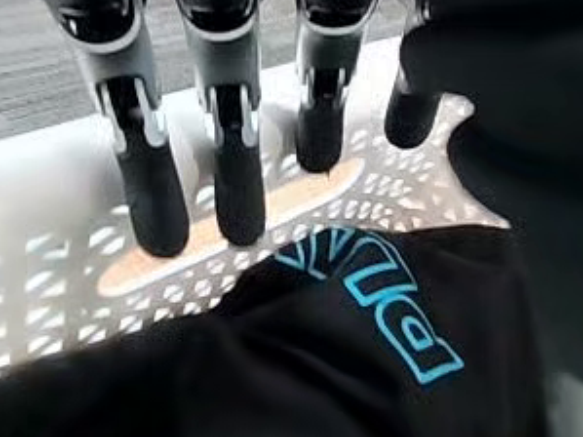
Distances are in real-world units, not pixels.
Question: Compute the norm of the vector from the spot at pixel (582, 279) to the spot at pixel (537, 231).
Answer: ~0.7 cm

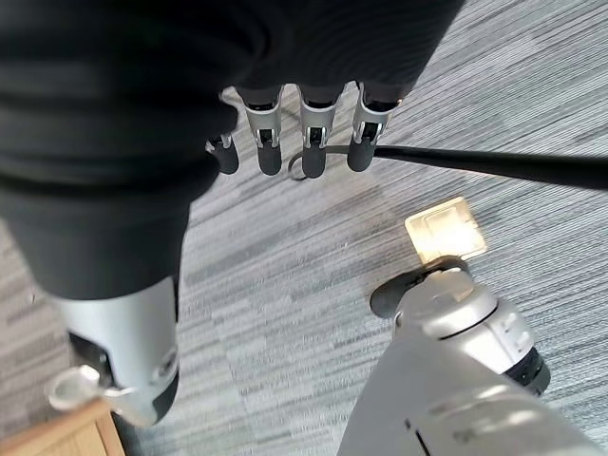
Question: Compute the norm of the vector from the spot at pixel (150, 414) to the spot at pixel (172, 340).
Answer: ~1.8 cm

